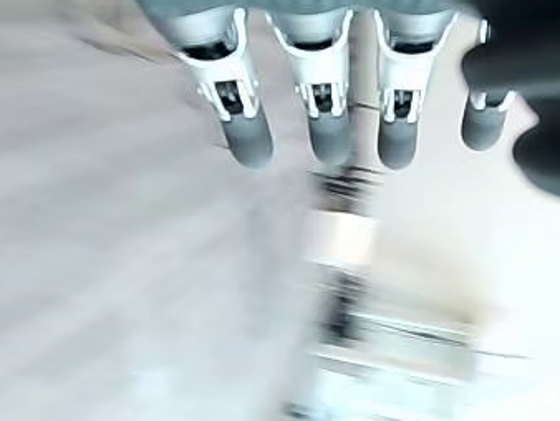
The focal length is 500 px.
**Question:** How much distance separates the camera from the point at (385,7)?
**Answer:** 88 millimetres

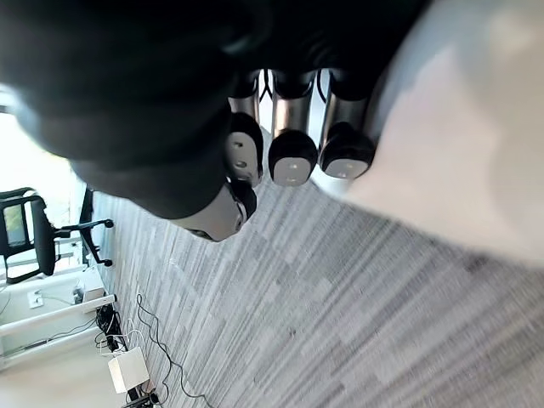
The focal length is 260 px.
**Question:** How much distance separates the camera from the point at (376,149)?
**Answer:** 126 millimetres

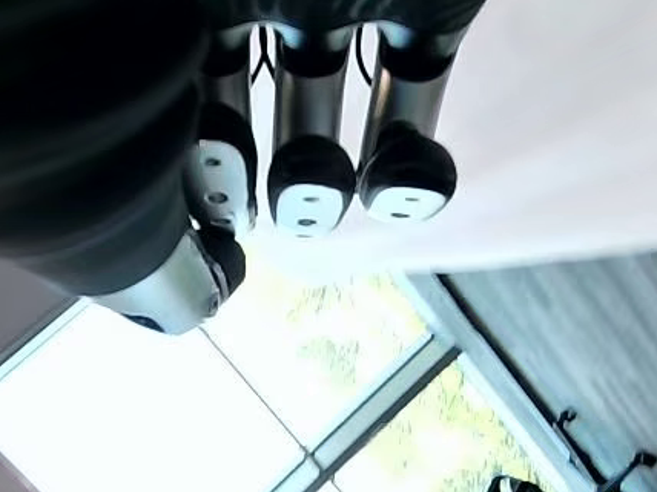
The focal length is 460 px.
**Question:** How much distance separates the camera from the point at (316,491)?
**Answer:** 2267 millimetres

